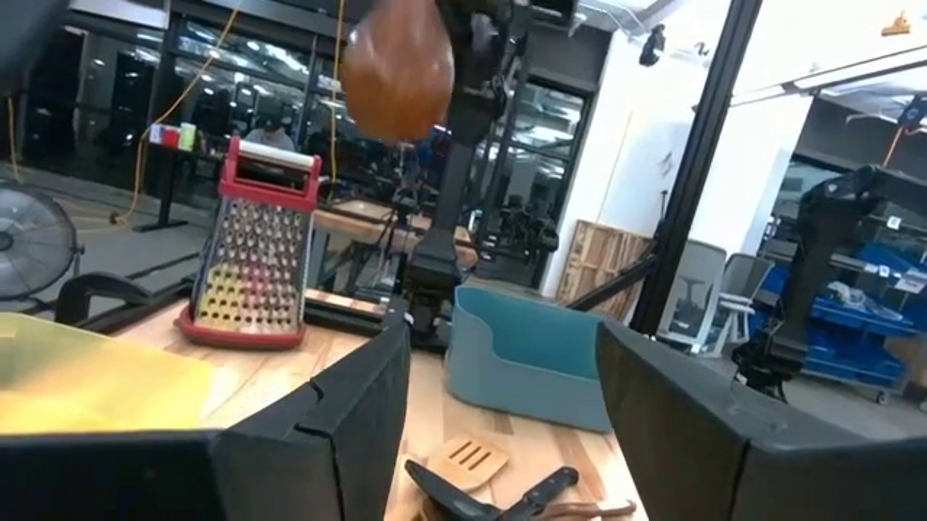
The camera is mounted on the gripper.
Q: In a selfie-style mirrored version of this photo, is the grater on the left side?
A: no
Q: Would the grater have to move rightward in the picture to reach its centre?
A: yes
